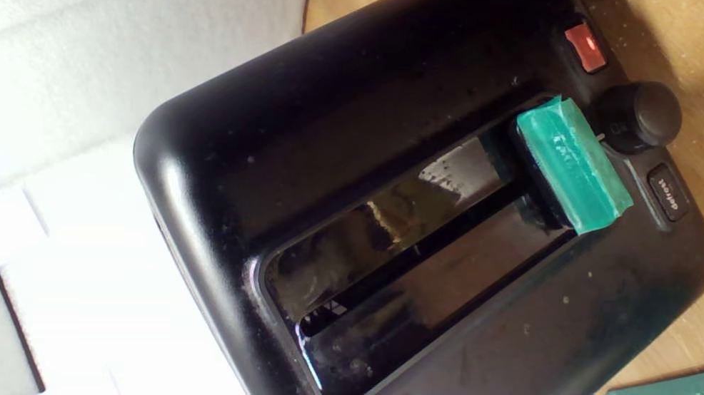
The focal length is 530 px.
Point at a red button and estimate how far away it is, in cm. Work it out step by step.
Location: (579, 36)
Opposite edges: (574, 26), (598, 69)
Span in pixels = √((598 − 574)² + (69 − 26)²) = 49 px
Physical span ≈ 2.0 cm
Depth = focal length × physical span ÷ span in pixels = 530 × 2.0 ÷ 49 = 21.6 cm
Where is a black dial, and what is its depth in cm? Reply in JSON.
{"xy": [640, 114], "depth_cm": 20.2}
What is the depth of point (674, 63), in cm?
22.7
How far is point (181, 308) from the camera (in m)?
0.493
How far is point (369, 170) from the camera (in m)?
0.190
